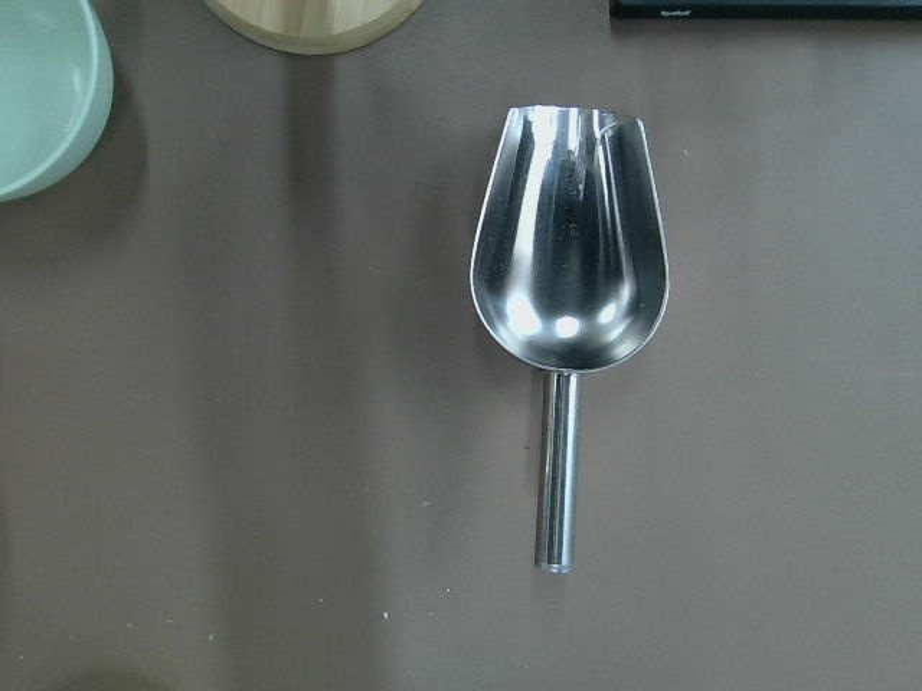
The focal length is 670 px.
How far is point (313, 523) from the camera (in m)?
0.37
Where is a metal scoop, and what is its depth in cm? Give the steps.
Position in the image: (569, 238)
Edges: (569, 107), (569, 570)
Apparent size = 570 - 107 = 463 px
True size ≈ 23.6 cm
Distance = focal length * true size / apparent size = 670 * 23.6 / 463 = 34.2 cm
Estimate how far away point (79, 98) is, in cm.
35.5
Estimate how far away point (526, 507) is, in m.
0.37
